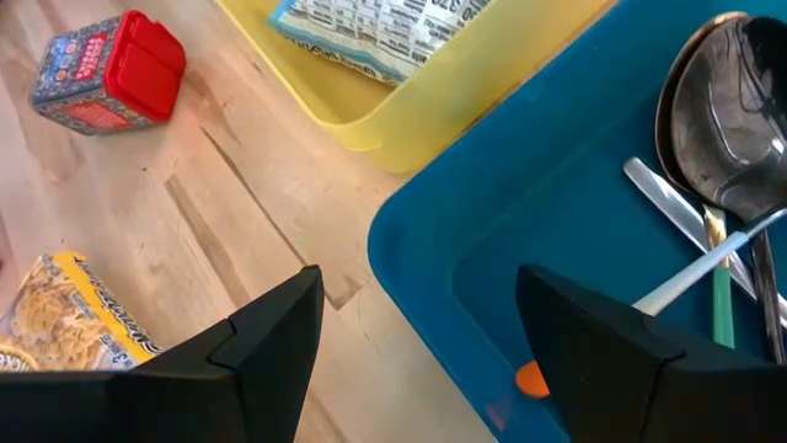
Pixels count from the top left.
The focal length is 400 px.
how far should the hand go to the side and up or down to be in front of the blue tray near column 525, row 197
I need it in inches. 1.9 inches right / 0.1 inches up
Could you tell me how far to the left or right the spoon near column 731, row 94 is from the fingers, in inches? 4.2 inches right
If we only count the gripper's forward direction, how far is the blue tray from the fingertips, in inches? 2.9 inches
whats the distance to the green plastic handle from the gripper fingers
I need it in inches. 4.3 inches
Would the hand remain short of the spoon near column 731, row 94 following a 3 inches forward move along its axis? Reply YES or NO. NO
